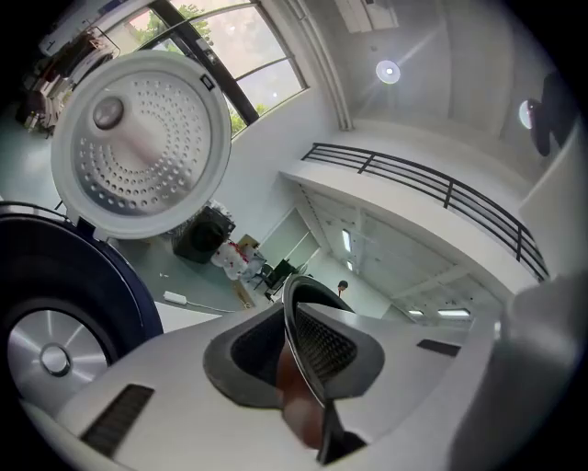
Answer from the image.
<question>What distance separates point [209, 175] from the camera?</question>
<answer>0.19m</answer>
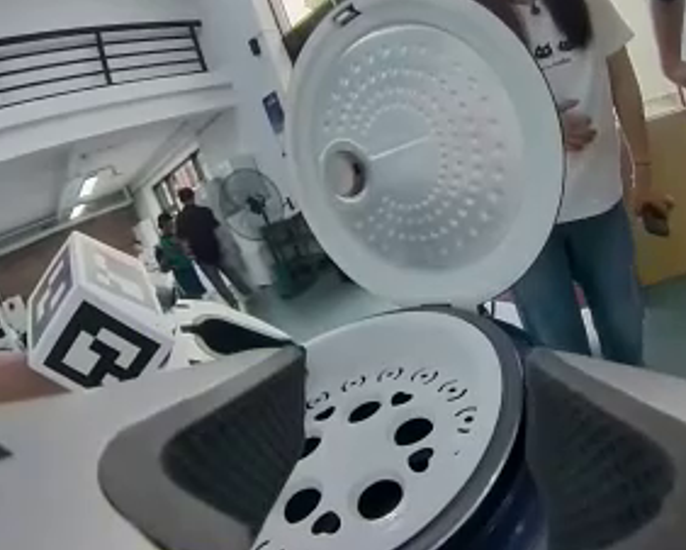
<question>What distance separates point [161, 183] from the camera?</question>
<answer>6.70m</answer>
